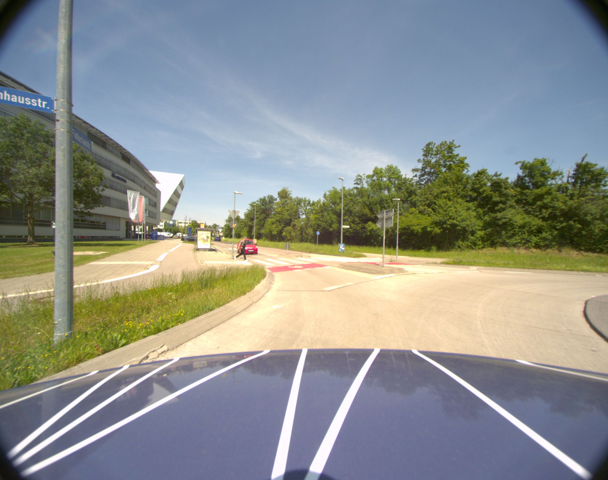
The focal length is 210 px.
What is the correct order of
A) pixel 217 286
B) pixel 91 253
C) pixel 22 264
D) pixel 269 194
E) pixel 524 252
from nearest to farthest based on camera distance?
pixel 217 286, pixel 22 264, pixel 91 253, pixel 524 252, pixel 269 194

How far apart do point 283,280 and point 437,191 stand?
89.8 feet

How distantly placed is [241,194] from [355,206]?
75.0ft

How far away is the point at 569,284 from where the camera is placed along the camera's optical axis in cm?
874

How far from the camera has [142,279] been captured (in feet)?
26.9

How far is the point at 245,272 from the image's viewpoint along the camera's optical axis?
8159 mm

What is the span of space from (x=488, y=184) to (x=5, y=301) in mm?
36182

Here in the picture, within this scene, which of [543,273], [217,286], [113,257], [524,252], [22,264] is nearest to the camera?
[217,286]

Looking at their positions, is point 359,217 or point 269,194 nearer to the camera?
point 359,217

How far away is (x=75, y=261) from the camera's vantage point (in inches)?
443

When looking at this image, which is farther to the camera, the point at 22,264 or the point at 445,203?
the point at 445,203

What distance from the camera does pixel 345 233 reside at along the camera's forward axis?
130 feet

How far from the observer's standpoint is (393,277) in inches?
376

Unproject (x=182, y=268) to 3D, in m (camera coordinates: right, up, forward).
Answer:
(-6.35, -1.34, 11.01)

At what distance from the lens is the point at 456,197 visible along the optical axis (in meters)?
28.4

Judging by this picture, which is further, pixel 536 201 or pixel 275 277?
pixel 536 201

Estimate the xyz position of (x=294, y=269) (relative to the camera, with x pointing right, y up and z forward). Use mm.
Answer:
(-620, -1516, 12017)

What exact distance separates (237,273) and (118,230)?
159 feet

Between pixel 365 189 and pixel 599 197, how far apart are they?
24.6 meters

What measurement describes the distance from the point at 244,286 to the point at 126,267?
8.14 m

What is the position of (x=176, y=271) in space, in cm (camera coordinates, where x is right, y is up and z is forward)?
(-600, -139, 998)

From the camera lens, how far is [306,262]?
50.3ft

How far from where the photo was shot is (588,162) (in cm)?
1953
